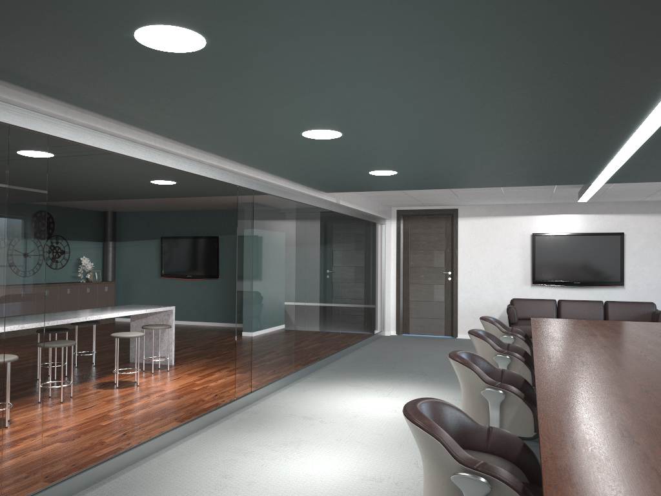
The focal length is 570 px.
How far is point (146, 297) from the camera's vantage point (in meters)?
11.5

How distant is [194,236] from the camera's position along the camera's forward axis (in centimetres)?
1113

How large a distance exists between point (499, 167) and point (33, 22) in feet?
12.1

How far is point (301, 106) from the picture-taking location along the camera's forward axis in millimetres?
2905

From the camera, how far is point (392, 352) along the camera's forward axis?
7927mm

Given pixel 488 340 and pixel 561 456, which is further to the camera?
pixel 488 340

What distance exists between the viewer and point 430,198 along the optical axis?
8.48 meters

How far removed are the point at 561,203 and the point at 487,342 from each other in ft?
19.1

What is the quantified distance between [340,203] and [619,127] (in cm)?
416

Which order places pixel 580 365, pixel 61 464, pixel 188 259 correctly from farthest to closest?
pixel 188 259 → pixel 61 464 → pixel 580 365

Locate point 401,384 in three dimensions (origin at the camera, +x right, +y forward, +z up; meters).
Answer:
(0.72, 5.84, -1.39)

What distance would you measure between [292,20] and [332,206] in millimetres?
5212

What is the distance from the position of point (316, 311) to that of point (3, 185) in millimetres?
4302

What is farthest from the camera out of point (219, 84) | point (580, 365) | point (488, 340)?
point (488, 340)

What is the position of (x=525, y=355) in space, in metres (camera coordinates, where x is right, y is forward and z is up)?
(1.43, 4.21, -0.79)

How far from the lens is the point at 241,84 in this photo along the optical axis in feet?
8.37

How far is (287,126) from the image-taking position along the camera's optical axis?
3325 mm

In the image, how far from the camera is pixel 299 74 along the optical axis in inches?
94.6

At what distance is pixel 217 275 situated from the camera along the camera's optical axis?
10.8 m

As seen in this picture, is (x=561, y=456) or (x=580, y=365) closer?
(x=561, y=456)

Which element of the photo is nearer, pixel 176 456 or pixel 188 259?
pixel 176 456

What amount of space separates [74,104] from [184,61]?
39.8 inches

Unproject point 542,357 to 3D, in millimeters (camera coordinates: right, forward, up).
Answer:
(1223, 3303, -631)
